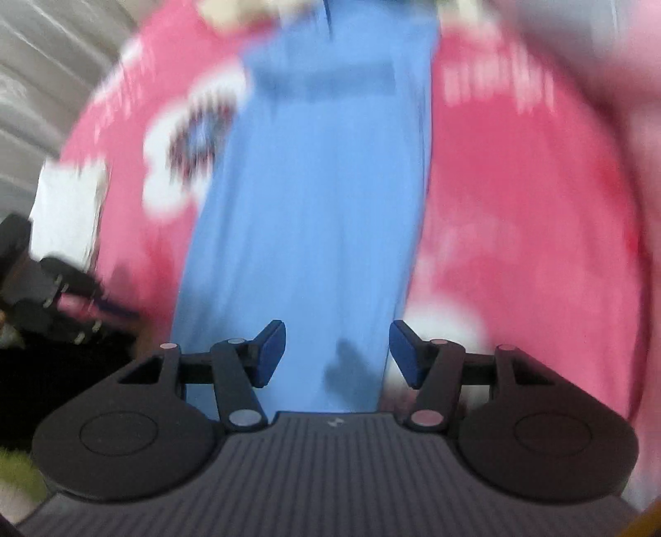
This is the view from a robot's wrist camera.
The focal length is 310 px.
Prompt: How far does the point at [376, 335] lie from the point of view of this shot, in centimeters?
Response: Maybe 24.5 cm.

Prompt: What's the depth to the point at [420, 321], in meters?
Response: It's about 0.240 m away.

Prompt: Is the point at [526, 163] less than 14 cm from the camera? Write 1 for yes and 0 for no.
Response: 0

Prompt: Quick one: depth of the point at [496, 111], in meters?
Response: About 0.267 m from the camera.

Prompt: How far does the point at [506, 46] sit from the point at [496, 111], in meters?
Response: Around 0.114 m.

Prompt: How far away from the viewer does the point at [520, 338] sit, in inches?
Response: About 8.6 in from the camera.

